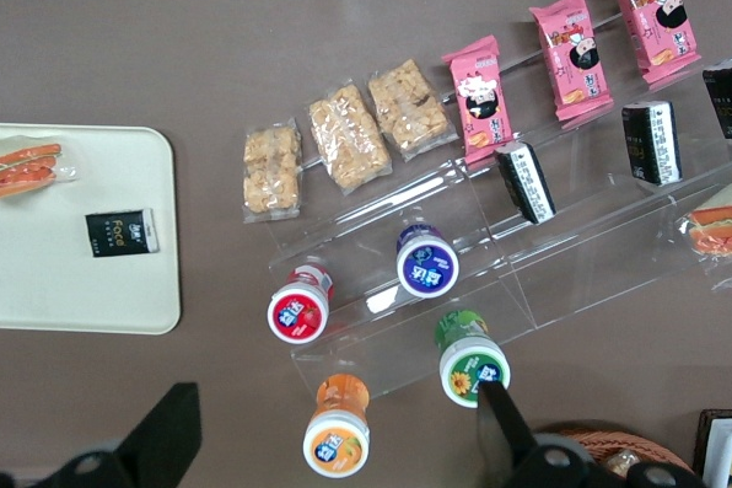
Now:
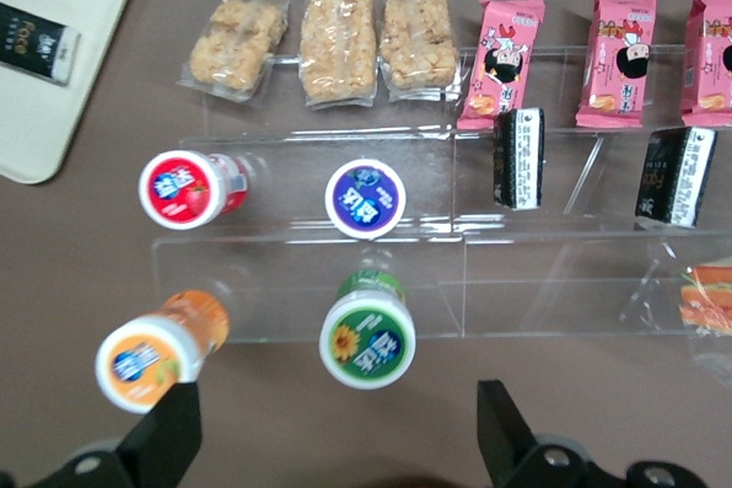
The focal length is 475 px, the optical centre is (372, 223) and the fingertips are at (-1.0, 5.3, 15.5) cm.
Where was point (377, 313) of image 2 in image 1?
[474, 355]
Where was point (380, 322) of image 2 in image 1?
[478, 361]
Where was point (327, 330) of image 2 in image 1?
[445, 379]
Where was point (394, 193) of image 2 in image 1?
[447, 257]
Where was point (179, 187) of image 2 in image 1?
[296, 314]
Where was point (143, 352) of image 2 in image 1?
[331, 439]
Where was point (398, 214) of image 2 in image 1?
[456, 270]
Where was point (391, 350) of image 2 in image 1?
[493, 375]
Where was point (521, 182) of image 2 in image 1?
[534, 203]
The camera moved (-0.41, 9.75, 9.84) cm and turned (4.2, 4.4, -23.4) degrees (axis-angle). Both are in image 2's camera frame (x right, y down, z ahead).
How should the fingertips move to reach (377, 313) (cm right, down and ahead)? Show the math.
Match in image 1: (474, 355)
Lens distortion: small
Without the rotation = (474, 355) rotated by (-4.2, -4.4, 23.4) degrees = (371, 414)
Shift in y = 414 − 313 = 101 px
Pixels from centre = 414 − 223 = 191 px
Depth = (focal length × move down − pixels from centre × move ahead) ÷ shift = (475 × 9.75 − 191 × 9.84) ÷ 101 = (4631.25 − 1879.44) ÷ 101 = 2751.81 ÷ 101 = 27.2 cm
Right of the camera = (x − centre x) × depth ÷ focal length = (377 − 372) × 27.2 ÷ 475 = 0.3 cm
Down from the camera = (y − centre y) × depth ÷ focal length = (313 − 223) × 27.2 ÷ 475 = 5.2 cm
Offset = (right, down, depth) − fingertips = (0.3, 5.2, 27.2) − (-1.0, 5.3, 15.5) = (1.3, -0.1, 11.7) cm
If I closed now, would that point be between the fingertips? no
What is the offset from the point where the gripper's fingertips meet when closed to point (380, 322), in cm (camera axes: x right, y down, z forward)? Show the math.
Match in image 1: (478, 361)
Lens distortion: small
Without the rotation = (478, 361) rotated by (-4.2, -4.4, 23.4) degrees = (372, 422)
Shift in y = 422 − 322 = 100 px
Pixels from centre = 422 − 223 = 199 px
Depth = (focal length × move down − pixels from centre × move ahead) ÷ shift = (475 × 9.75 − 199 × 9.84) ÷ 100 = (4631.25 − 1958.16) ÷ 100 = 2673.09 ÷ 100 = 26.7 cm
Right of the camera = (x − centre x) × depth ÷ focal length = (380 − 372) × 26.7 ÷ 475 = 0.4 cm
Down from the camera = (y − centre y) × depth ÷ focal length = (322 − 223) × 26.7 ÷ 475 = 5.6 cm
Offset = (right, down, depth) − fingertips = (0.4, 5.6, 26.7) − (-1.0, 5.3, 15.5) = (1.4, 0.3, 11.2) cm
If I closed now, would that point be between the fingertips? no
